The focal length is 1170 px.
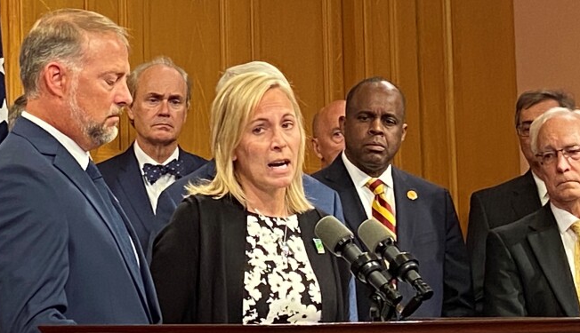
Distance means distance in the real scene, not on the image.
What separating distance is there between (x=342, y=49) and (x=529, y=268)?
2.82 meters

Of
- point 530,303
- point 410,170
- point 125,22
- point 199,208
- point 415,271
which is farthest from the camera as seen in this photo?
point 410,170

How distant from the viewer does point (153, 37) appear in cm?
570

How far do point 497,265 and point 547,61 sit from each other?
3.32 m

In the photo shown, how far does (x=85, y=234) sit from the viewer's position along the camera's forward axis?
8.20 ft

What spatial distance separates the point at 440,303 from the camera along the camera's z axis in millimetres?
4378

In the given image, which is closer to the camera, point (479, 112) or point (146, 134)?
point (146, 134)

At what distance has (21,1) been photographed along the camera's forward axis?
512 cm

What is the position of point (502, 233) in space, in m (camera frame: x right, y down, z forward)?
(0.73, 0.23, 4.05)

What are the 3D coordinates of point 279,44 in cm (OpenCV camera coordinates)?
(-5, -65, 623)

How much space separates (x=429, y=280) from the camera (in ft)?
14.3

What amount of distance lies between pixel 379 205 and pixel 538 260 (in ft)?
2.44

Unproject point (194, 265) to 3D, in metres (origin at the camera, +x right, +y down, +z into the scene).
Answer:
(-0.24, 0.25, 2.96)

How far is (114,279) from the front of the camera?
2.52 meters

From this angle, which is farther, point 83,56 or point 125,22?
point 125,22

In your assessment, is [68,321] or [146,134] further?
[146,134]

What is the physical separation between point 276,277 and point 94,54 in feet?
2.35

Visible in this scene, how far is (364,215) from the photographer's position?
438 centimetres

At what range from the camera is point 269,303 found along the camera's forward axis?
289 centimetres

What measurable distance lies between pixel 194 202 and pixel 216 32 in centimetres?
300

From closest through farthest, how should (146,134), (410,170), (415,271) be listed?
(415,271) → (146,134) → (410,170)

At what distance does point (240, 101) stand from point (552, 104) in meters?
2.17

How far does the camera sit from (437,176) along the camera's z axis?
6.67 m
